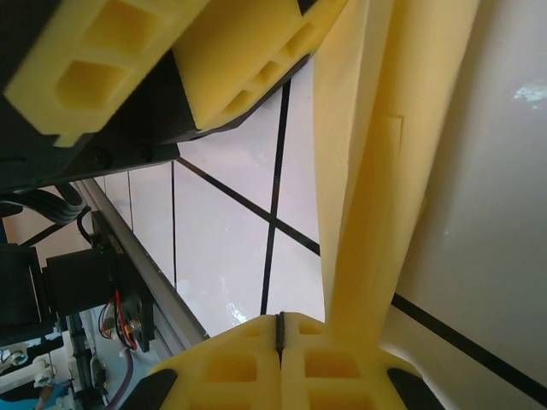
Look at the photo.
Which lies at the greater depth: the surface at [190, 183] or the paper at [385, 171]?
Answer: the surface at [190, 183]
Tell me how far into the scene the surface at [526, 225] sits, measured from the camera. A rough figure will do. Don't use digits.
Answer: sixty-five millimetres
Need depth of the surface at [374, 213] from the camera. A rough figure will do. Don't use digits.
Answer: eighty-seven millimetres
Depth estimate for the surface at [157, 190], please. A rough figure will do. Don't use digits.
Answer: two hundred thirty-six millimetres
Kindly provide the distance between the surface at [374, 213] and the paper at [385, 171]. A rough figure will do. Don't use digits.
Answer: eleven millimetres
depth of the surface at [527, 80]
A rough figure will do. Don't use digits.
Answer: sixty-one millimetres
